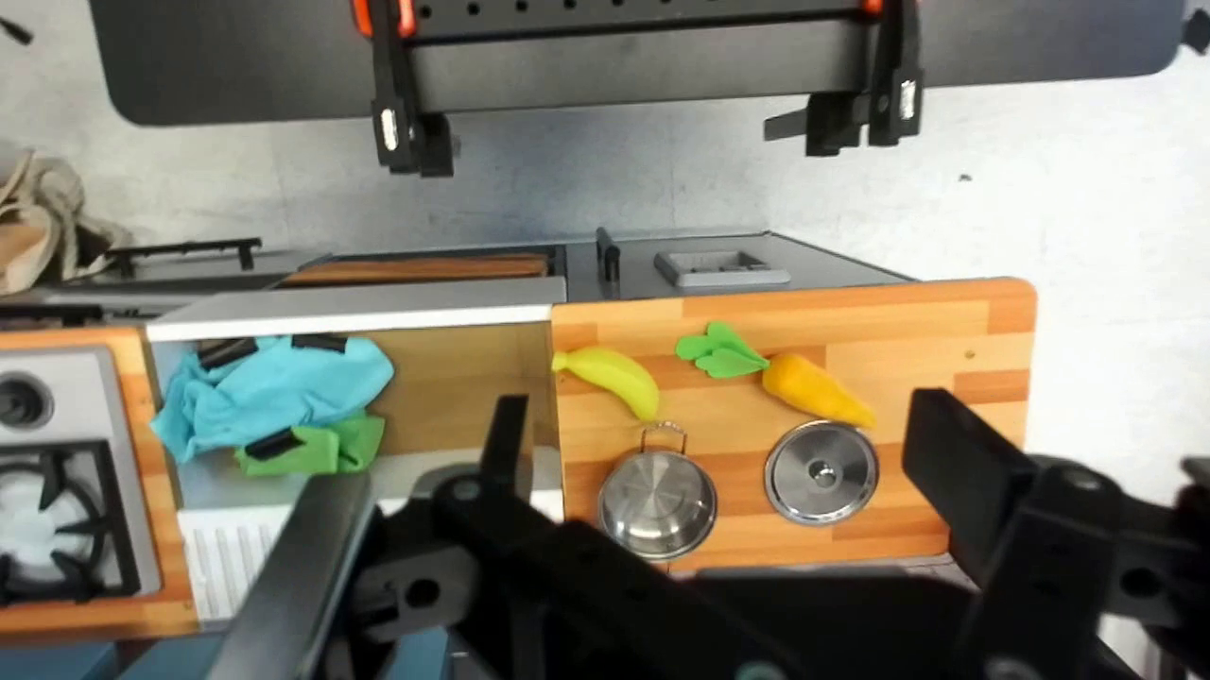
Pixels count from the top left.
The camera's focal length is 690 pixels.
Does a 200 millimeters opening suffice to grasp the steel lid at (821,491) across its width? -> yes
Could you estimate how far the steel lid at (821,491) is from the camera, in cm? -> 59.8 centimeters
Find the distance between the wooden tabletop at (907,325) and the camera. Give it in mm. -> 567 millimeters
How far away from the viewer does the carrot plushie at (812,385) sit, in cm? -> 54.9 centimeters
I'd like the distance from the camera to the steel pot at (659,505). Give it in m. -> 0.594 meters
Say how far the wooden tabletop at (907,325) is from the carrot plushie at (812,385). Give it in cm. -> 9.8 centimeters
